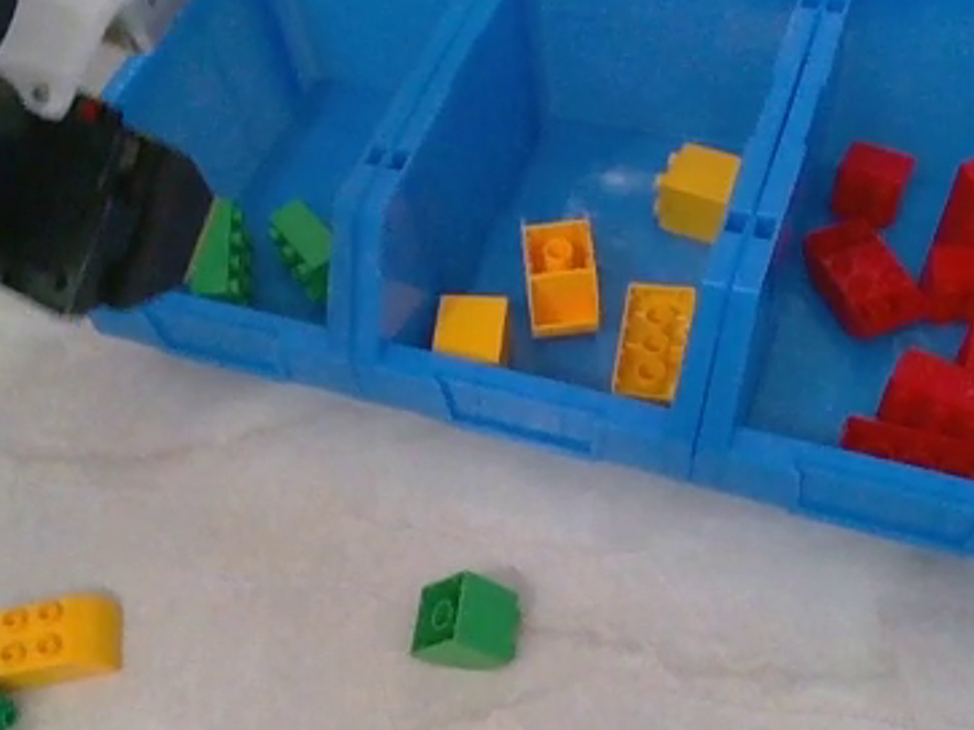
Would you need to add to the blue bin at (935, 63)'s x-coordinate to reach the centre's x?
Answer:
No
If a lidar swept both from the same distance, which of the green brick at (470, 618) or the blue bin at (935, 63) would it hit with more beams?
Answer:
The blue bin
If this camera image were flipped horizontally once, which side of the yellow brick at (57, 640) would the green brick at (470, 618) be on: right or left?
Answer:
Left
Which direction should the yellow brick at (57, 640) be nudged, left or right, to bring it sideways toward the green brick at (470, 618) in the picture?
Answer:
Right
Is the statement that the blue bin at (935, 63) outsizes the yellow brick at (57, 640) in real life untrue?
Answer:
No
